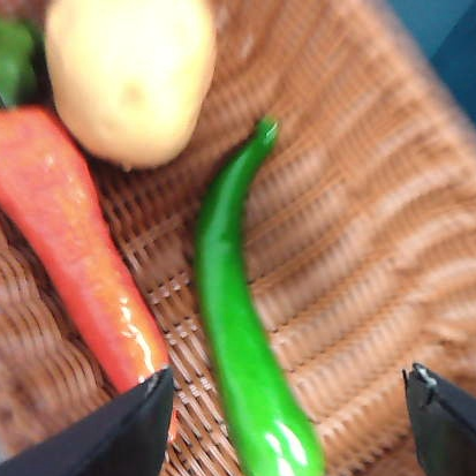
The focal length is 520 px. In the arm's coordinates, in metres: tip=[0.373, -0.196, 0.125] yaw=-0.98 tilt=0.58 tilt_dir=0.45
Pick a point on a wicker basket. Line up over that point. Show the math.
Wicker basket: at (432, 289)
Spot straight below the gripper: (276, 385)
Offset right in the image ≈ 0.076 m
Offset up in the image ≈ 0.044 m
Image right, in the arm's axes = (cos(yaw), sin(yaw)) = (cos(-0.98), sin(-0.98)) = (0.557, -0.830)
Image up, in the arm's axes = (-sin(yaw), cos(yaw)) = (0.830, 0.557)
Move = offset right × image right + offset up × image up = 0.076 × (0.557, -0.830) + 0.044 × (0.830, 0.557) = (0.079, -0.039) m
Goal = tip + move = (0.373, -0.196) + (0.079, -0.039) = (0.452, -0.235) m
Length of the move = √(0.079² + (-0.039)²) = 0.088 m
Lined up before the move (within 0.02 m)? 0.088 ≥ 0.02, so no
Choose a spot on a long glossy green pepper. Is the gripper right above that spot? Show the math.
Long glossy green pepper: at (249, 345)
Spot straight below the gripper: (276, 385)
Offset right in the image ≈ -0.010 m
Offset up in the image ≈ 0.015 m
Image right, in the arm's axes = (cos(yaw), sin(yaw)) = (cos(-0.98), sin(-0.98)) = (0.557, -0.830)
Image up, in the arm's axes = (-sin(yaw), cos(yaw)) = (0.830, 0.557)
Move = offset right × image right + offset up × image up = -0.010 × (0.557, -0.830) + 0.015 × (0.830, 0.557) = (0.007, 0.017) m
Goal = tip + move = (0.373, -0.196) + (0.007, 0.017) = (0.380, -0.179) m
Length of the move = √(0.007² + 0.017²) = 0.018 m
Lined up (within 0.02 m)? 0.018 < 0.02, so yes
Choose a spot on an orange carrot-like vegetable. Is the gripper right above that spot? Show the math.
Orange carrot-like vegetable: at (63, 231)
Spot straight below the gripper: (276, 385)
Offset right in the image ≈ -0.081 m
Offset up in the image ≈ 0.058 m
Image right, in the arm's axes = (cos(yaw), sin(yaw)) = (cos(-0.98), sin(-0.98)) = (0.557, -0.830)
Image up, in the arm's axes = (-sin(yaw), cos(yaw)) = (0.830, 0.557)
Move = offset right × image right + offset up × image up = -0.081 × (0.557, -0.830) + 0.058 × (0.830, 0.557) = (0.003, 0.100) m
Goal = tip + move = (0.373, -0.196) + (0.003, 0.100) = (0.376, -0.096) m
Length of the move = √(0.003² + 0.100²) = 0.100 m
Lined up (within 0.02 m)? 0.100 ≥ 0.02, so no
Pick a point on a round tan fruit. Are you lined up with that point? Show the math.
Round tan fruit: at (134, 75)
Spot straight below the gripper: (276, 385)
Offset right in the image ≈ -0.053 m
Offset up in the image ≈ 0.111 m
Image right, in the arm's axes = (cos(yaw), sin(yaw)) = (cos(-0.98), sin(-0.98)) = (0.557, -0.830)
Image up, in the arm's axes = (-sin(yaw), cos(yaw)) = (0.830, 0.557)
Move = offset right × image right + offset up × image up = -0.053 × (0.557, -0.830) + 0.111 × (0.830, 0.557) = (0.063, 0.106) m
Goal = tip + move = (0.373, -0.196) + (0.063, 0.106) = (0.436, -0.090) m
Length of the move = √(0.063² + 0.106²) = 0.123 m
Lined up (within 0.02 m)? 0.123 ≥ 0.02, so no
